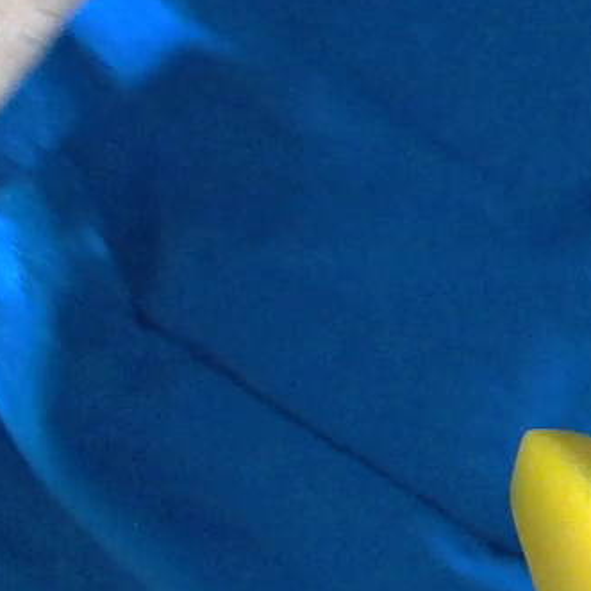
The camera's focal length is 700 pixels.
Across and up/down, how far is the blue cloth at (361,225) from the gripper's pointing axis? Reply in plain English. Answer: To center the blue cloth at (361,225) on the tool axis, the gripper moves 1.7 inches right and 1.3 inches down.
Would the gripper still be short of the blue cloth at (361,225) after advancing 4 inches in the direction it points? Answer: yes
